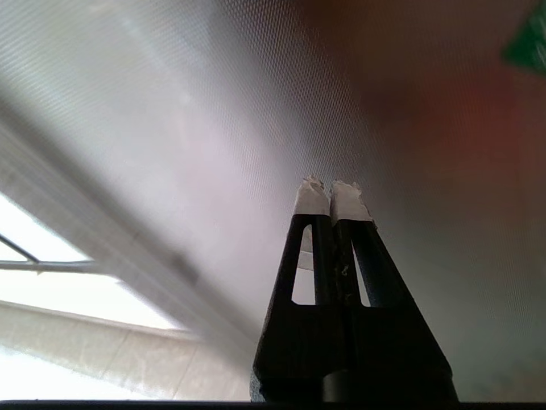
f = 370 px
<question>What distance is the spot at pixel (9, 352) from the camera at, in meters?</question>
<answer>I'd estimate 2.658 meters.</answer>
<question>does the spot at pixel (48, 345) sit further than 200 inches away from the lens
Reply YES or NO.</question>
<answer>NO</answer>
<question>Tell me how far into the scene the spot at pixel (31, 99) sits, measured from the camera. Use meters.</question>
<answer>About 0.846 meters.</answer>
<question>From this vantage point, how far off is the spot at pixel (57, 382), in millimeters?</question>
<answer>It's roughly 2193 millimeters from the lens.</answer>
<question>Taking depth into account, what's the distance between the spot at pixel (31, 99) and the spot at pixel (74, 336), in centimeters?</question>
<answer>Looks like 201.2 centimeters.</answer>
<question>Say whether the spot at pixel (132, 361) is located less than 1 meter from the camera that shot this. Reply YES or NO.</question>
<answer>NO</answer>
